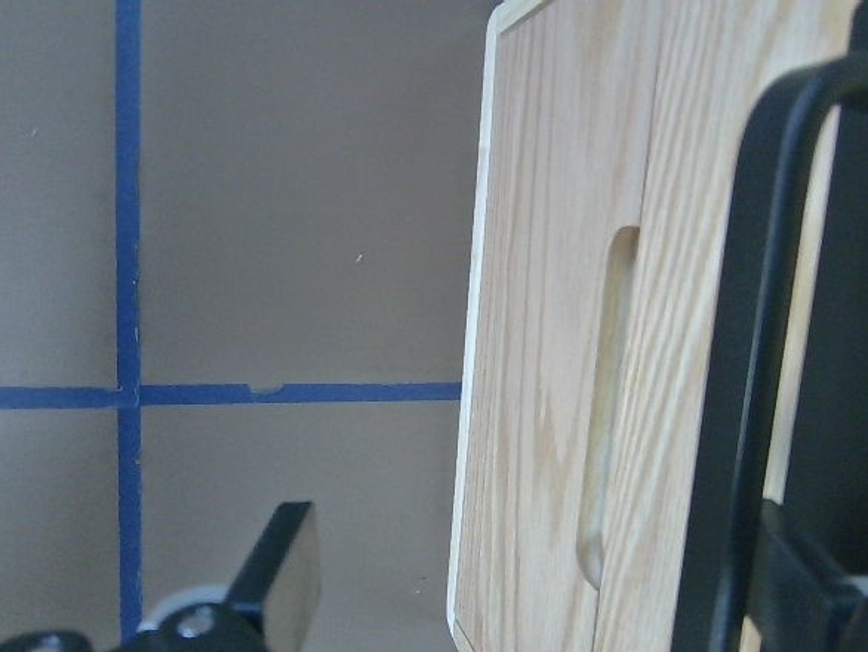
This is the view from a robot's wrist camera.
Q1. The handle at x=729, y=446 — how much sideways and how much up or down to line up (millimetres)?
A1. 36 to the right, then 28 up

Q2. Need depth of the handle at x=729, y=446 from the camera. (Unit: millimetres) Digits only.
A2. 126

